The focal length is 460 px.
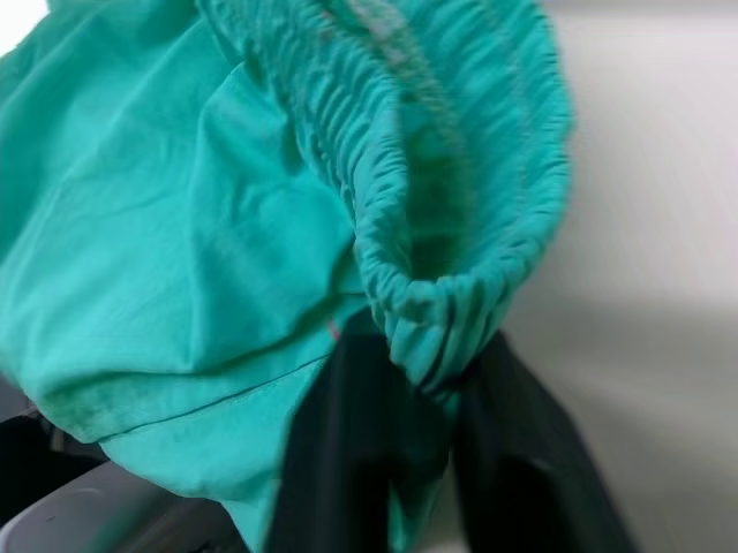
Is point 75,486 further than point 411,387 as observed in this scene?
Yes

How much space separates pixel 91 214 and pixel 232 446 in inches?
3.21

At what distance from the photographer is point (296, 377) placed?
97 millimetres

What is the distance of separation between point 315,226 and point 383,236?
0.04m

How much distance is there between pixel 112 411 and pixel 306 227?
0.07m

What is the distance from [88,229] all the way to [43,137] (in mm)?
48

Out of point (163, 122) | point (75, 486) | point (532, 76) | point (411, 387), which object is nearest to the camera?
point (411, 387)

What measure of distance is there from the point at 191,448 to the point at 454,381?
0.07 m

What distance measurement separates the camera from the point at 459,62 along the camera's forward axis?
95mm

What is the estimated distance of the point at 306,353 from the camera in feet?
0.32

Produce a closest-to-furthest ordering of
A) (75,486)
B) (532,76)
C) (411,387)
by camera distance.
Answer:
(411,387), (532,76), (75,486)

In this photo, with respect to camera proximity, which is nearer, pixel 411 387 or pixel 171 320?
pixel 411 387

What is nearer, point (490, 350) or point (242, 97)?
point (490, 350)

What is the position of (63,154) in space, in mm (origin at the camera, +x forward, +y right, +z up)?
(145, -96, 39)

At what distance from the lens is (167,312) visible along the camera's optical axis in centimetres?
10.2

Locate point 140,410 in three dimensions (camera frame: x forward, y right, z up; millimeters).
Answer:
(106, -52, -32)

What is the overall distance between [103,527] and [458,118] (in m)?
0.33

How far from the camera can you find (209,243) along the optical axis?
0.10 meters

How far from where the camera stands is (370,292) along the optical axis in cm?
6.7

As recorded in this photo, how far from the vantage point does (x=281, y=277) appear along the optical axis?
0.324ft

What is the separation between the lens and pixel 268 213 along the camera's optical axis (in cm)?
10.5

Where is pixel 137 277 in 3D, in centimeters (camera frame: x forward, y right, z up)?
(11.2, -5.6, 0.0)

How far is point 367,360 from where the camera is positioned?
0.06 meters
